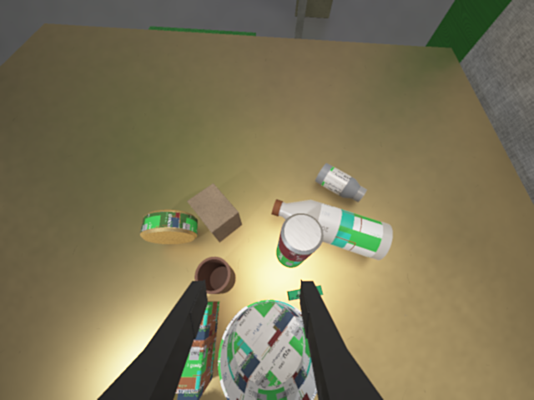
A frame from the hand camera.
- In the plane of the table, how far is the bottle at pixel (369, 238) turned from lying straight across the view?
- 19°.
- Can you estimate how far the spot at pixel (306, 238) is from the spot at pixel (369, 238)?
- 137 mm.
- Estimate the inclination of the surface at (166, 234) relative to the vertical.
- 1°.
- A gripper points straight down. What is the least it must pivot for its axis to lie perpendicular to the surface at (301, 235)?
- 0°.
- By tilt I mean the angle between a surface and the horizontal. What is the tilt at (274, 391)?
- 87°.
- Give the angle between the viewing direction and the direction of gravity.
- 25°.
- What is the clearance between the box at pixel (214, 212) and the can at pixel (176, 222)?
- 5 mm.
